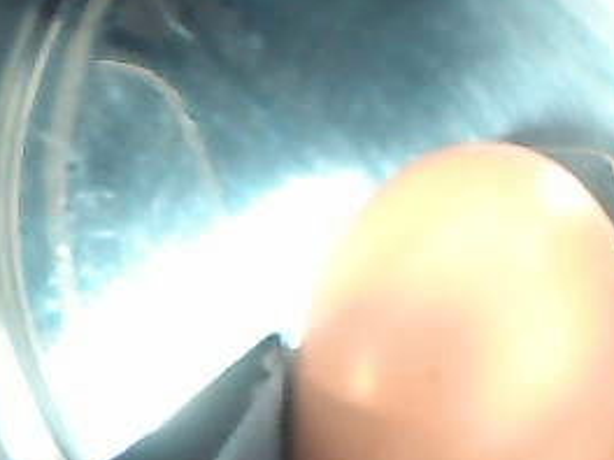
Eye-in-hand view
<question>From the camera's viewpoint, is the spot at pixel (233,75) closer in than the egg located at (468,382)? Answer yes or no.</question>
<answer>No</answer>
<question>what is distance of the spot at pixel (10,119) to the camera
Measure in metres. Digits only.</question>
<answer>0.172</answer>
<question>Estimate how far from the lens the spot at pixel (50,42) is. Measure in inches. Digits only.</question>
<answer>6.7</answer>
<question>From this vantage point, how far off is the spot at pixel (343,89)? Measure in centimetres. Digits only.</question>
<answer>16.3</answer>
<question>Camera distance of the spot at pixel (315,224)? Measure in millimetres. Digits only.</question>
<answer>166</answer>
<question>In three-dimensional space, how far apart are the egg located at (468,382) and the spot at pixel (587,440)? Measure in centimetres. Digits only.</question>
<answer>1.5</answer>
